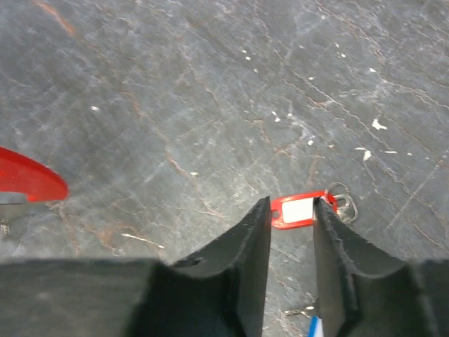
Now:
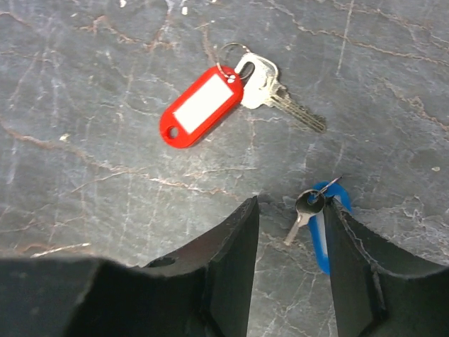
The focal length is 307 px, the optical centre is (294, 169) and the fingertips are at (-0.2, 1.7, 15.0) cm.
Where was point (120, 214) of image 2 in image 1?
[195, 240]
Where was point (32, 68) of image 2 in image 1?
[204, 126]
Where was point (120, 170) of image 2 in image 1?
[213, 212]
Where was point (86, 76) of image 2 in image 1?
[230, 147]
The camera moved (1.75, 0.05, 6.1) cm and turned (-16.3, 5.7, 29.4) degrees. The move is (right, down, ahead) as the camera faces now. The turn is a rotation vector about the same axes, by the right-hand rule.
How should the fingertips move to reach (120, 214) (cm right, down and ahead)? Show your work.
Match in image 1: (195, 240)
Lens distortion: small
Corrected for the turn = (195, 240) rotated by (16.3, -5.7, -29.4) degrees = (193, 202)
Disparity in x = 193 − 120 = 73 px
Pixels from centre = 193 − 294 = -101 px
Depth = (focal length × move right − pixels from centre × move ahead) ÷ disparity = (307 × 1.75 − (-101) × 6.1) ÷ 73 = (537.25 − (-616.1)) ÷ 73 = 1153.35 ÷ 73 = 15.8 cm
Right of the camera = (x − centre x) × depth ÷ focal length = (120 − 294) × 15.8 ÷ 307 = -9.0 cm
Down from the camera = (y − centre y) × depth ÷ focal length = (214 − 169) × 15.8 ÷ 307 = 2.3 cm
Offset = (right, down, depth) − fingertips = (-9.0, 2.3, 15.8) − (-0.2, 1.7, 15.0) = (-8.8, 0.6, 0.8) cm
Between the fingers? no
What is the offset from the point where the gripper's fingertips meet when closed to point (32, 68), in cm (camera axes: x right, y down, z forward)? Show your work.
Match in image 1: (204, 126)
Lens distortion: small
Corrected for the turn = (204, 126) rotated by (16.3, -5.7, -29.4) degrees = (130, 97)
Disparity in x = 130 − 32 = 98 px
Pixels from centre = 130 − 294 = -164 px
Depth = (focal length × move right − pixels from centre × move ahead) ÷ disparity = (307 × 1.75 − (-164) × 6.1) ÷ 98 = (537.25 − (-1000.4)) ÷ 98 = 1537.65 ÷ 98 = 15.7 cm
Right of the camera = (x − centre x) × depth ÷ focal length = (32 − 294) × 15.7 ÷ 307 = -13.4 cm
Down from the camera = (y − centre y) × depth ÷ focal length = (68 − 169) × 15.7 ÷ 307 = -5.2 cm
Offset = (right, down, depth) − fingertips = (-13.4, -5.2, 15.7) − (-0.2, 1.7, 15.0) = (-13.2, -6.9, 0.7) cm
Between the fingers? no
